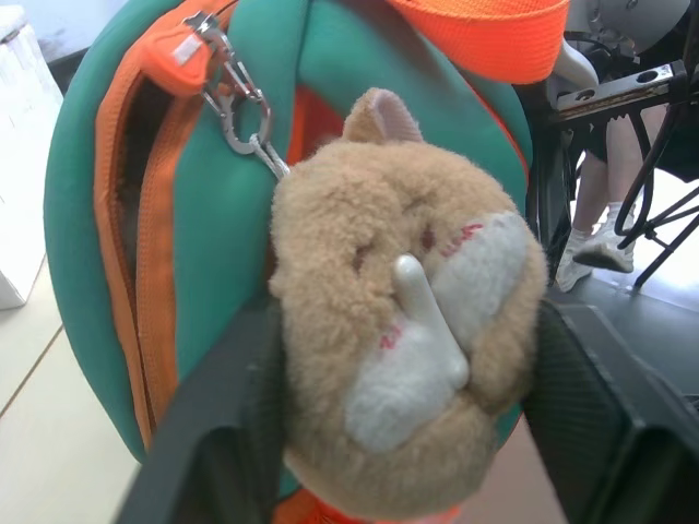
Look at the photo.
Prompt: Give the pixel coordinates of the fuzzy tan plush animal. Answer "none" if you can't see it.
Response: (405, 318)

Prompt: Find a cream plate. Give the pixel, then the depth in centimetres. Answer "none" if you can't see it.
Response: none

